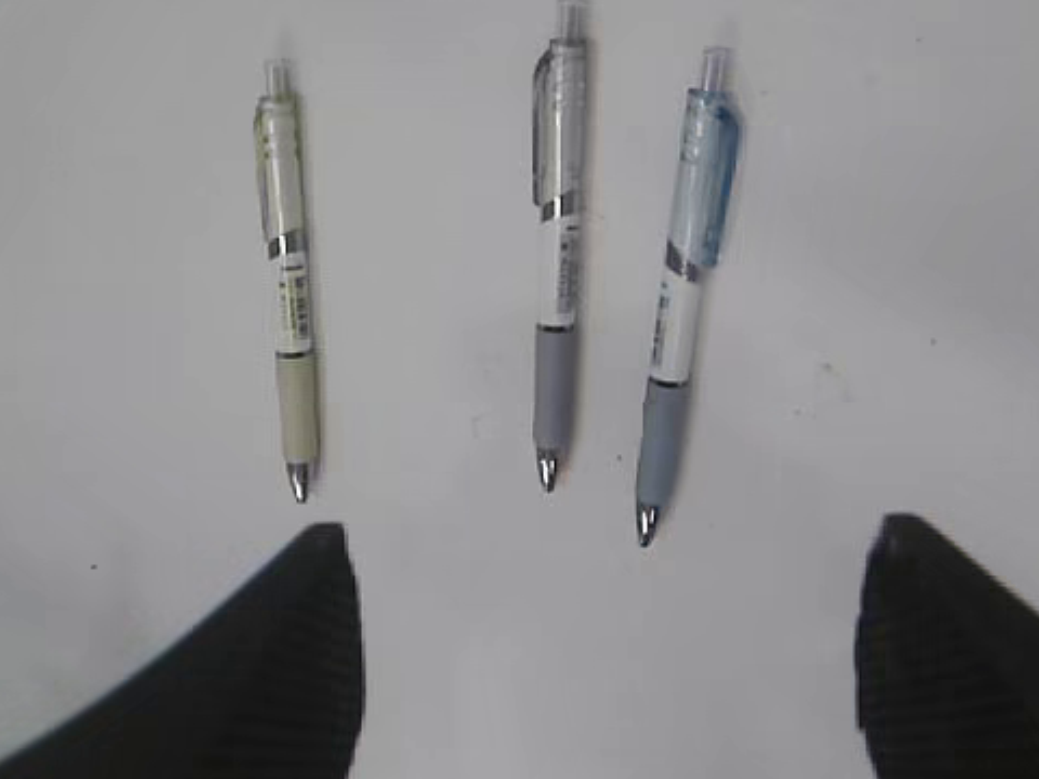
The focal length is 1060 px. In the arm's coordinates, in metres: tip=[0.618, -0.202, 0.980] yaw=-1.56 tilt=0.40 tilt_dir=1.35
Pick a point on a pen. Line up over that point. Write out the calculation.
Pen: at (711, 120)
Going straight down, the gripper lands at: (855, 202)
Error right in the image ≈ -0.039 m
Error up in the image ≈ 0.021 m
Image right, in the arm's axes = (cos(yaw), sin(yaw)) = (cos(-1.56), sin(-1.56)) = (0.011, -1.000)
Image up, in the arm's axes = (-sin(yaw), cos(yaw)) = (1.000, 0.011)
Move = error right × image right + error up × image up = -0.039 × (0.011, -1.000) + 0.021 × (1.000, 0.011) = (0.021, 0.039) m
New position = tip + move = (0.618, -0.202) + (0.021, 0.039) = (0.639, -0.163) m
Distance to move = √(0.021² + 0.039²) = 0.044 m
Already lined up (within 0.02 m)? 0.044 ≥ 0.02, so no
